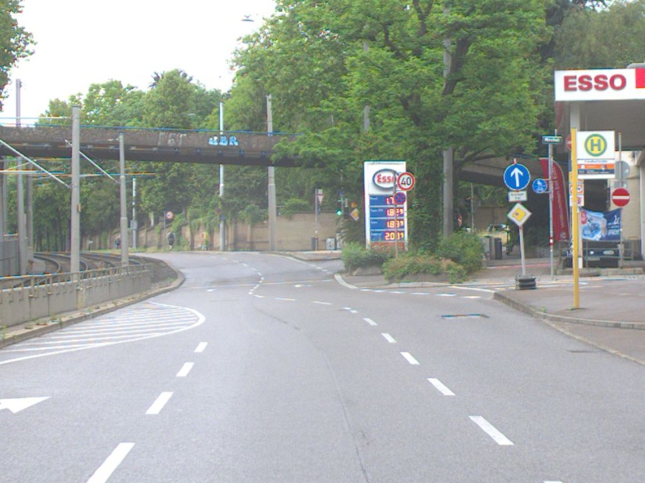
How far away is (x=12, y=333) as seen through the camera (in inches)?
1308

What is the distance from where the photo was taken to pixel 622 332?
3660 centimetres

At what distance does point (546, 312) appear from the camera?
1710 inches

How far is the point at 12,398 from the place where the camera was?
74.0 ft

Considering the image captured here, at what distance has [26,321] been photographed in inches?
1550

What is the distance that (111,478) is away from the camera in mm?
14933

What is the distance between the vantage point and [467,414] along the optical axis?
20957 millimetres

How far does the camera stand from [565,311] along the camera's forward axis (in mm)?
42454

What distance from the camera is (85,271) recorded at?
164 feet
